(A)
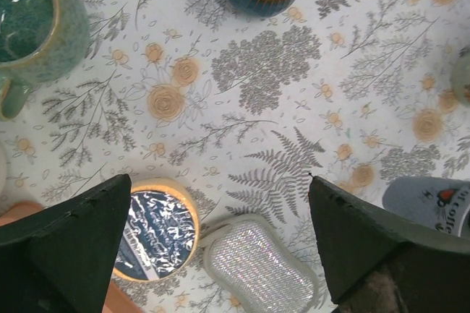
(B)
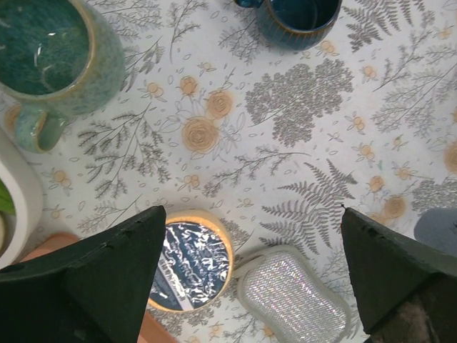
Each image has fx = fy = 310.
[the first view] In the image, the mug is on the left.
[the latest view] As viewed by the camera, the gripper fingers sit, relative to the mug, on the right.
